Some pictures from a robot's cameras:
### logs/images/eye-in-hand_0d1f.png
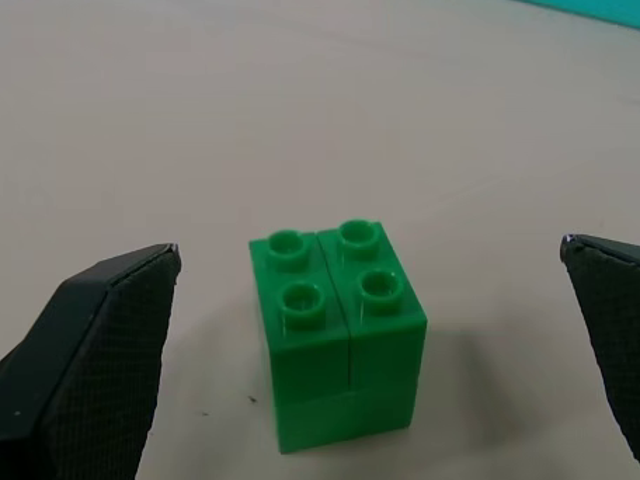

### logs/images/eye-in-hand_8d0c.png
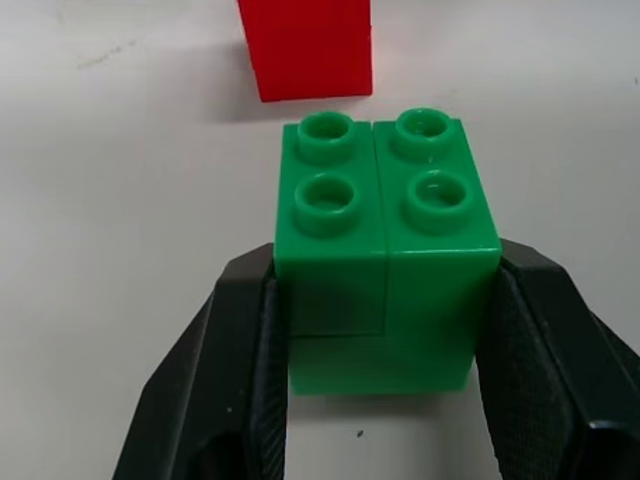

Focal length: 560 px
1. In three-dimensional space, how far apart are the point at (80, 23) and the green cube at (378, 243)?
14.7 cm.
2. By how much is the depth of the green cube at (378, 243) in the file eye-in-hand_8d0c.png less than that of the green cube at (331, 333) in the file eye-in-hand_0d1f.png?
2.6 cm.
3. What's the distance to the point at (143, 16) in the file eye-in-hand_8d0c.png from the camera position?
17.5 cm.
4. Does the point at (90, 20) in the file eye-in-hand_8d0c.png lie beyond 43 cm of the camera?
No.
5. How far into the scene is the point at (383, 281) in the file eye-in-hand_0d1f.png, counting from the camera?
11.4 cm.
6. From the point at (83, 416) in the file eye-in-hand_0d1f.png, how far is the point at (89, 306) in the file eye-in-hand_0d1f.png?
1.4 cm.
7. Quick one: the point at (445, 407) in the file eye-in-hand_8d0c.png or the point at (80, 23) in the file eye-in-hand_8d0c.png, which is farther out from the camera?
The point at (80, 23) in the file eye-in-hand_8d0c.png.
